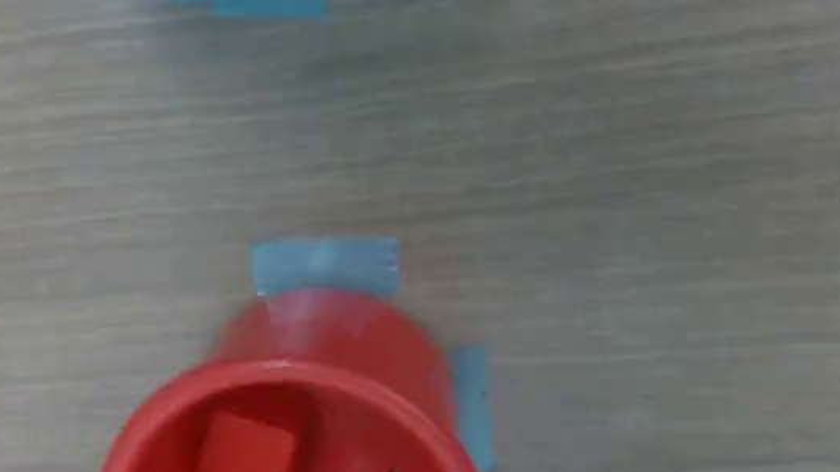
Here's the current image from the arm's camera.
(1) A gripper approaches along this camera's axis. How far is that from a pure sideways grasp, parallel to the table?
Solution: 73°
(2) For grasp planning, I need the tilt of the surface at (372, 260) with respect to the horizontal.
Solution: 0°
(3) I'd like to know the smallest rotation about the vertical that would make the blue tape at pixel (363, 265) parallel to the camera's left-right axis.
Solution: 1°
